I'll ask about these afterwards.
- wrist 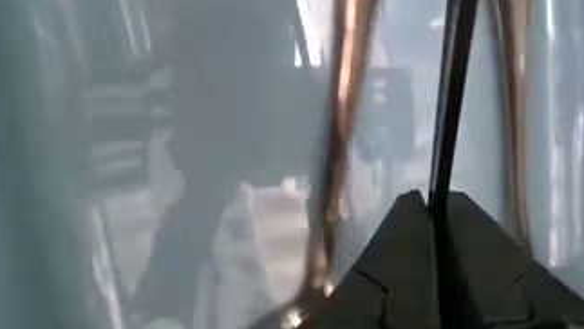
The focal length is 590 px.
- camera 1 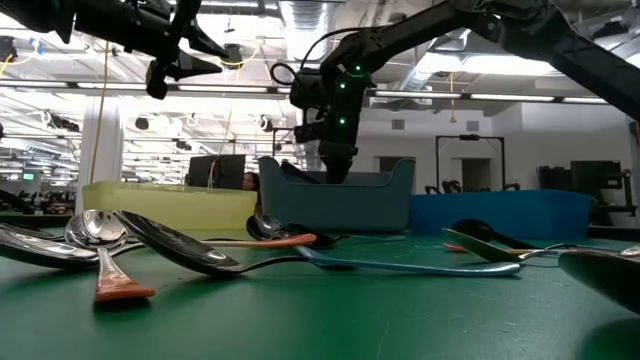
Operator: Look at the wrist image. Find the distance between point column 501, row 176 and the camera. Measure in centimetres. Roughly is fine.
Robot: Around 18 centimeters
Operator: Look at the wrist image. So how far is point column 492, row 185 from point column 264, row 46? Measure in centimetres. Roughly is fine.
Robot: Around 8 centimeters
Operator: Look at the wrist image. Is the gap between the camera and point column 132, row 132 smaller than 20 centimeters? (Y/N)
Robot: Y
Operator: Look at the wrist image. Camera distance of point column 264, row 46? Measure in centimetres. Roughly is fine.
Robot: Around 16 centimeters
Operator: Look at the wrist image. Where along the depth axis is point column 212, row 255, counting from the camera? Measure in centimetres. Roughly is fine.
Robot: Around 18 centimeters
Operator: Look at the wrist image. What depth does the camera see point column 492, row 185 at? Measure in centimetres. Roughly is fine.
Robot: Around 18 centimeters
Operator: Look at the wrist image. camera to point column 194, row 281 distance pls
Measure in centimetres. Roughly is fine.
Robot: Around 18 centimeters
